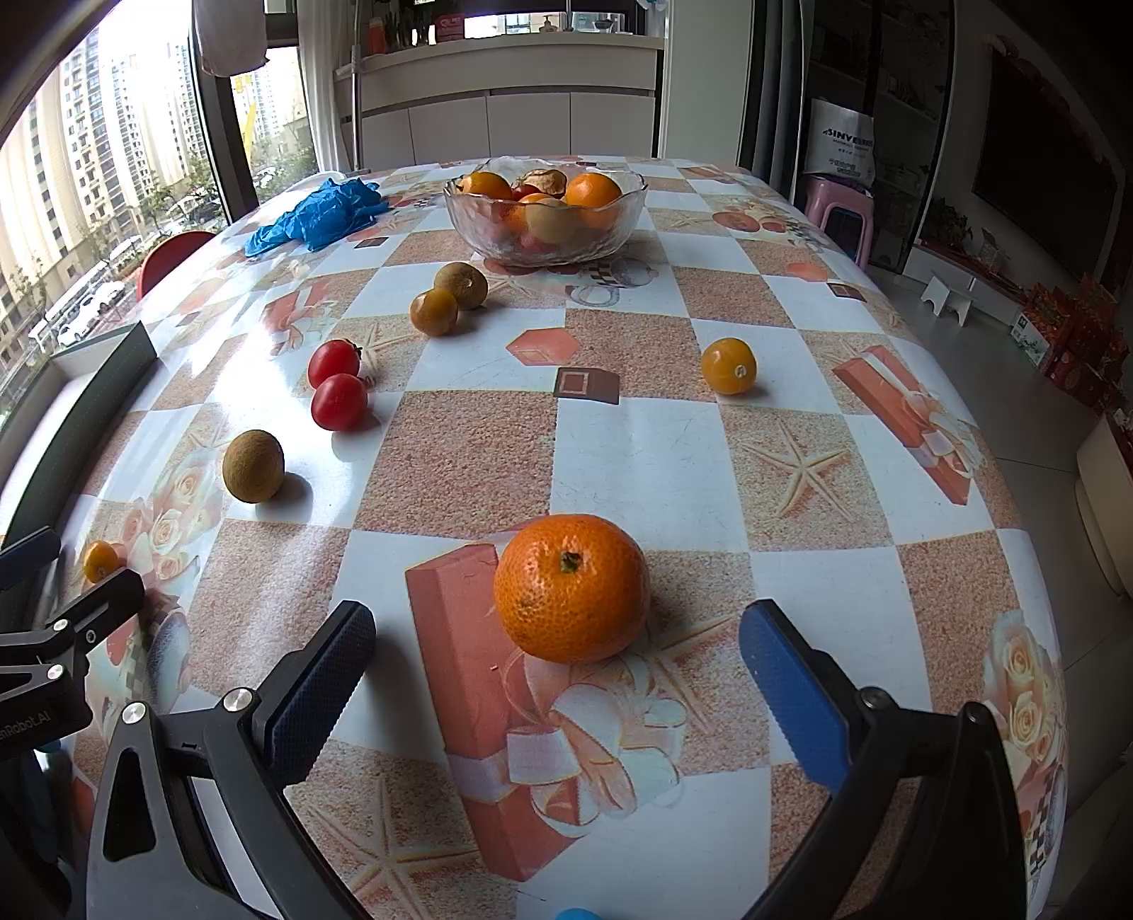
For the orange near (572, 576), the width is 3.5 centimeters.
When the tan round fruit near (253, 458) and the brown round fruit near (434, 308) are compared by distance to the camera, the closer is the tan round fruit.
